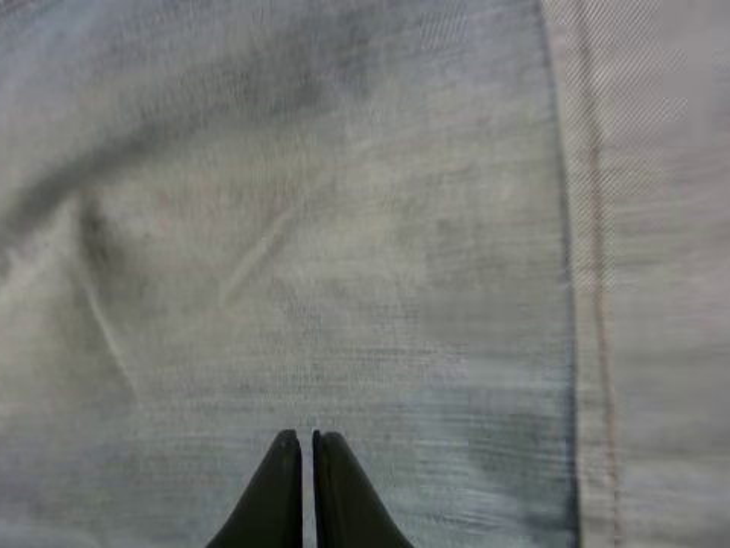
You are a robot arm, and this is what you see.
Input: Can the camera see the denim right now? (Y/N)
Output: Y
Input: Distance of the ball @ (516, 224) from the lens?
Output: I can't spot any ball.
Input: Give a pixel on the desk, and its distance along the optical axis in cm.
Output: I can't answer that: there isn't a desk in the photo.
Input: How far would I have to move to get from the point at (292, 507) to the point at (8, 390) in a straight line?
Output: 17.7 centimeters
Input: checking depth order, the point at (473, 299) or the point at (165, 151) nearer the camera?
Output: The point at (473, 299)
